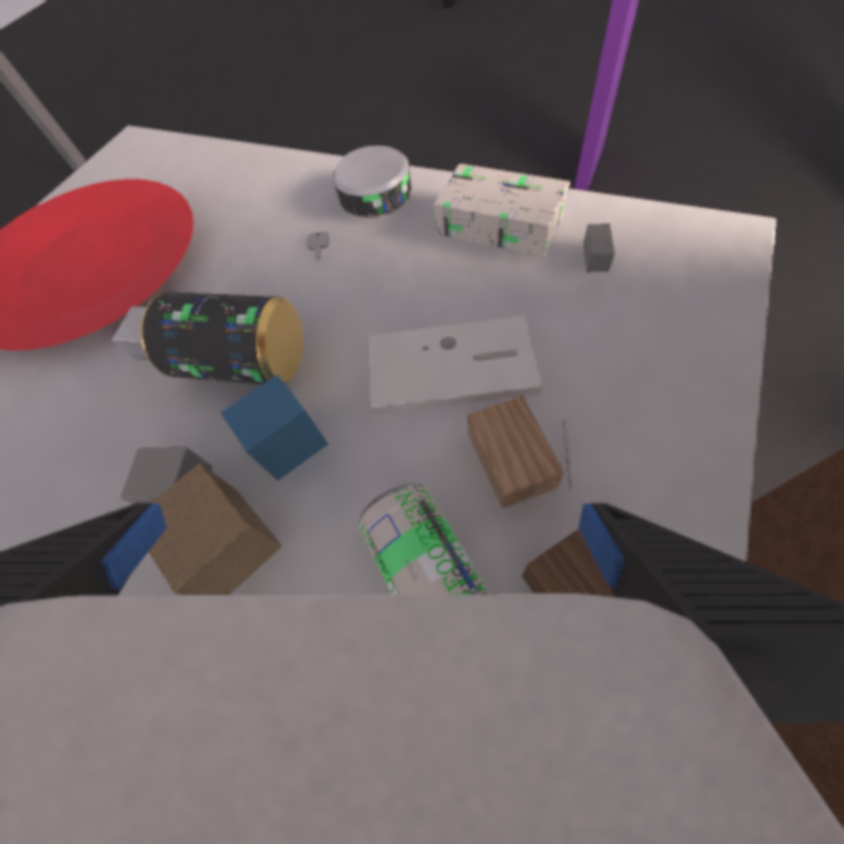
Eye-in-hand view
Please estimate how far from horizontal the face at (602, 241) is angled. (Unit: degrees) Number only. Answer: 0
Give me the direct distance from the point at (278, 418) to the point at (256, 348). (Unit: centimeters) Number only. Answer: 6.4
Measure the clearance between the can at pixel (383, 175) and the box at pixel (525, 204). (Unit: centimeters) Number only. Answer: 5.2
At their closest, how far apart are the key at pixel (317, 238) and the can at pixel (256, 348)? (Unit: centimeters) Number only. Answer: 10.3
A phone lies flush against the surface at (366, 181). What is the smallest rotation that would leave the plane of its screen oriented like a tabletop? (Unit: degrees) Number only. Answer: 1
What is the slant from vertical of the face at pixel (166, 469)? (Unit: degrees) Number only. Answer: 90
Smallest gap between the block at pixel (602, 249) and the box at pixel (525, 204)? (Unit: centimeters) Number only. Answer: 3.0
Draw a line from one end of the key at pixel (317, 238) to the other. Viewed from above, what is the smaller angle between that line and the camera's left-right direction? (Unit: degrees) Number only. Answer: 85
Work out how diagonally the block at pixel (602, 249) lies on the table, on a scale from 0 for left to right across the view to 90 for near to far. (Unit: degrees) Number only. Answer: 85
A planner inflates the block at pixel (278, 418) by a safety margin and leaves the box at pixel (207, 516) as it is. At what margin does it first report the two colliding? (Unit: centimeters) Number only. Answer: 2.8
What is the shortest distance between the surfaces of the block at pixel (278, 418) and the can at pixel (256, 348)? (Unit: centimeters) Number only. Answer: 1.9
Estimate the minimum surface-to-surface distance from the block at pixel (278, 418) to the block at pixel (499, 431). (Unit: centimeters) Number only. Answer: 11.4
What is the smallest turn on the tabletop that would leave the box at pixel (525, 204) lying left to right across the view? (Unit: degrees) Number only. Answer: 24
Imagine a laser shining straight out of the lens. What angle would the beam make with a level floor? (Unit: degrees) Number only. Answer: 61
